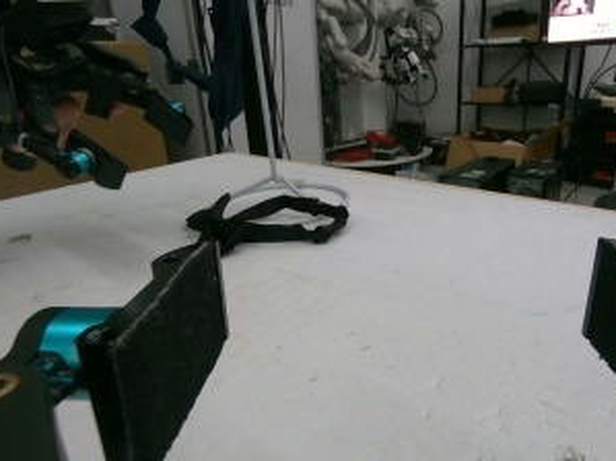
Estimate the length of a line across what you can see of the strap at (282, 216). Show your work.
Real span: about 13.4 cm
Endpoints: (193, 228), (344, 209)
Apparent span = sqrt((344 - 193)^2 + (228 - 209)^2) = 152 px
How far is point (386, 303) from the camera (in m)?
0.266
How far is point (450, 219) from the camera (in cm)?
39.3
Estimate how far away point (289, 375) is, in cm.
20.8
